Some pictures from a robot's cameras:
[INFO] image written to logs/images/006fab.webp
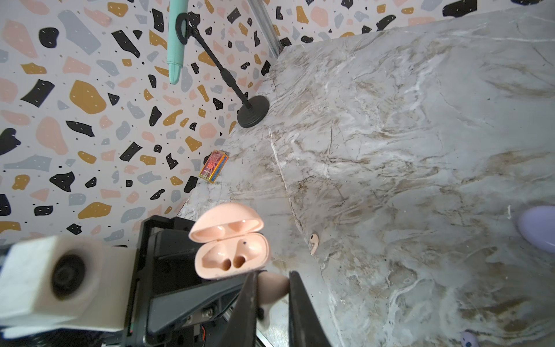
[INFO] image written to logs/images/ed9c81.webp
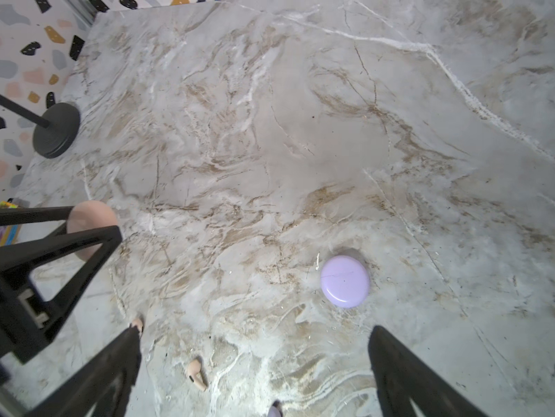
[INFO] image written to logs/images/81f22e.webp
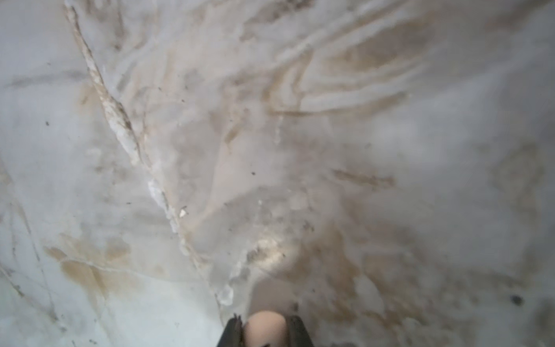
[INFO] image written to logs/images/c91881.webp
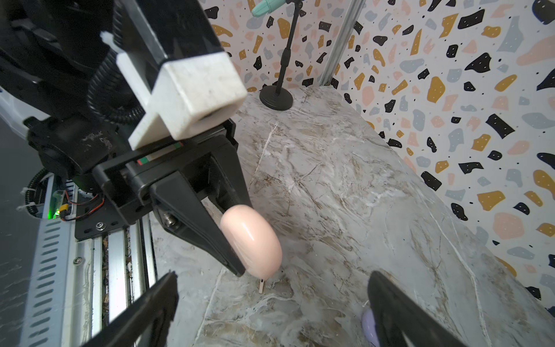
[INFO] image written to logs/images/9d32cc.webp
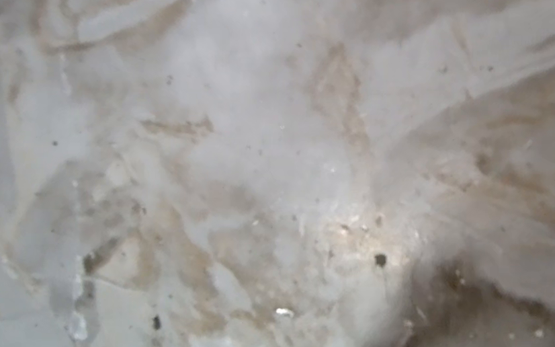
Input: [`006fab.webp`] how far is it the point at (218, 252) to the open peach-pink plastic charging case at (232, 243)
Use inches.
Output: 0.4 in
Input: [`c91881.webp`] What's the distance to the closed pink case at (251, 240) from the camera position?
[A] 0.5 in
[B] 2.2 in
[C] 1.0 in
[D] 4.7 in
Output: [D] 4.7 in
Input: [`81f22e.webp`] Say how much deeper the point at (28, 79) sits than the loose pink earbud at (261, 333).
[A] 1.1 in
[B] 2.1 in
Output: [A] 1.1 in
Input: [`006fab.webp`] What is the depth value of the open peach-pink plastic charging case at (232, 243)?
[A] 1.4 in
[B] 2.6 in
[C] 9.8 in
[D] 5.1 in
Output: [D] 5.1 in
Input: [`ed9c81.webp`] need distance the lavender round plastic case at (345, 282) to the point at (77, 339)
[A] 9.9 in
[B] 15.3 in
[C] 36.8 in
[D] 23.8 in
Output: [B] 15.3 in
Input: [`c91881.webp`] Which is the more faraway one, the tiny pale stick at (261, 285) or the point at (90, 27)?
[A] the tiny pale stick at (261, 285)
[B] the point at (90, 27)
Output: [A] the tiny pale stick at (261, 285)
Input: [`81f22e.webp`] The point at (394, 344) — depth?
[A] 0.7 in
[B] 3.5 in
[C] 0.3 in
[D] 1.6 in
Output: [B] 3.5 in
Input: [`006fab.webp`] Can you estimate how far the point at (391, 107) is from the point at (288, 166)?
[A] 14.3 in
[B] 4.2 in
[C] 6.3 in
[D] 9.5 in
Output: [D] 9.5 in
